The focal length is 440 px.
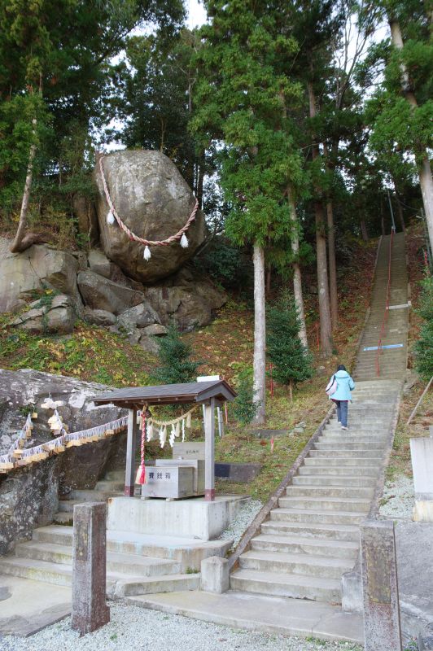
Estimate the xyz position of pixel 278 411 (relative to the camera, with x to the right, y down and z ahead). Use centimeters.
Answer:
(177, 244, 1238)

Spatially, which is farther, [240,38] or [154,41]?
[154,41]

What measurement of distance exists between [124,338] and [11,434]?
854cm

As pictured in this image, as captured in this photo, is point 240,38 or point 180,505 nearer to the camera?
point 180,505

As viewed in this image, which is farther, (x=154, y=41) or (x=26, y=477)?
(x=154, y=41)

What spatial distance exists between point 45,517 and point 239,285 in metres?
16.1

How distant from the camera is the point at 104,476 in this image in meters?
9.24

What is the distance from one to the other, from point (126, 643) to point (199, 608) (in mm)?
970

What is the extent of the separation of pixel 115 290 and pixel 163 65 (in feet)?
40.8

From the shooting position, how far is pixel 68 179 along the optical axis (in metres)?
17.5

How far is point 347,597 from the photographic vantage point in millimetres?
4707

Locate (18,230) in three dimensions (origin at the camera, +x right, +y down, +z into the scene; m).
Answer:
(-6.64, -3.17, 14.57)

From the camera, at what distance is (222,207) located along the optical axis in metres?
22.5

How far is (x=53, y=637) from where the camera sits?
14.5ft

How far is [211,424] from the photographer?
751 centimetres

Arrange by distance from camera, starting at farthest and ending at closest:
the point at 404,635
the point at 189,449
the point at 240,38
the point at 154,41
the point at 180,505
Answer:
the point at 154,41 → the point at 240,38 → the point at 189,449 → the point at 180,505 → the point at 404,635

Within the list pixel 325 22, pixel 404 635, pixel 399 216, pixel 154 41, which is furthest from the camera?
pixel 399 216

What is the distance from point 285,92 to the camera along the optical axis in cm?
1364

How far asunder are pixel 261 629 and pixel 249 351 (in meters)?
13.5

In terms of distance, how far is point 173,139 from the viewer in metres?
20.8

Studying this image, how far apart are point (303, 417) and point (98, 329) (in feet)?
26.9

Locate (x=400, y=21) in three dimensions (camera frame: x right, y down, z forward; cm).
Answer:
(589, -971, 1390)

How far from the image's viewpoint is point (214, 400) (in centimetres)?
768
